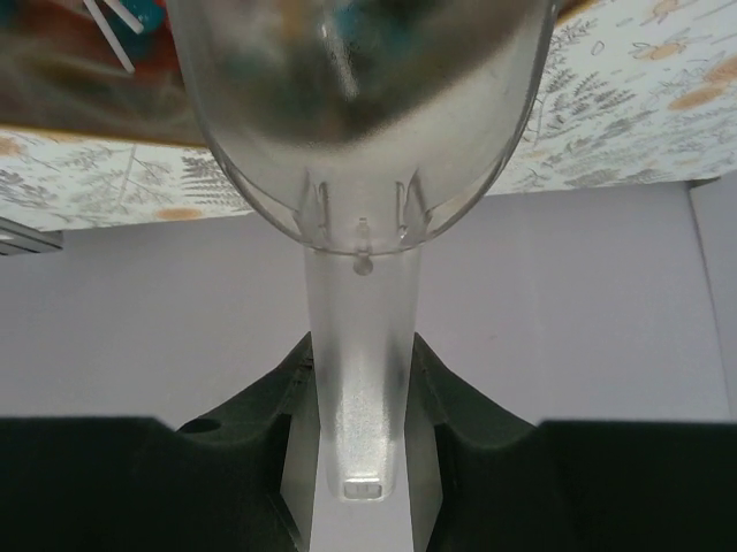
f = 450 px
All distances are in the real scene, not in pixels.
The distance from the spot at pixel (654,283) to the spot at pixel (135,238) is 0.598 m.
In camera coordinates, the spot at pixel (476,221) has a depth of 0.515 m.
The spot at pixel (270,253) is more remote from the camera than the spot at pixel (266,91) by 0.397 m.
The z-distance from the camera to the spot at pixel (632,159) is 0.398 m.
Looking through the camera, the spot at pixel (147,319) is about 0.457 m away.
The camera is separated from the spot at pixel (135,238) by 0.460 m.
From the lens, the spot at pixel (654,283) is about 0.549 m away.
